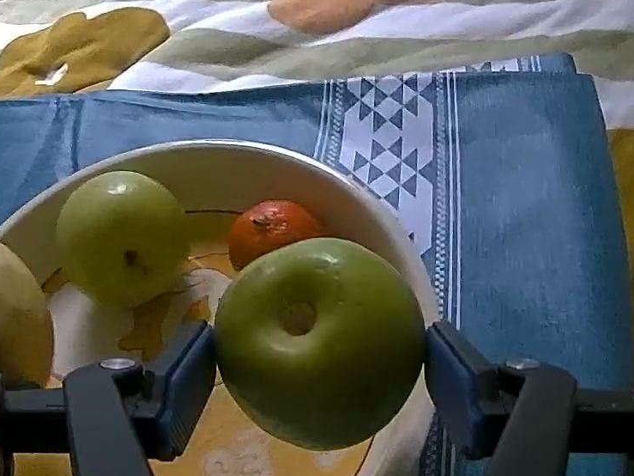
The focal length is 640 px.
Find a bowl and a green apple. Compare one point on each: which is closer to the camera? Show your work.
Bowl: at (232, 463), depth ≈ 21.0 cm
Green apple: at (317, 327), depth ≈ 12.9 cm
Comparison: 12.9 < 21.0
Closer: green apple
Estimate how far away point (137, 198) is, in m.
0.240
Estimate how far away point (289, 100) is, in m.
0.348
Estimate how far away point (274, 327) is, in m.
0.133
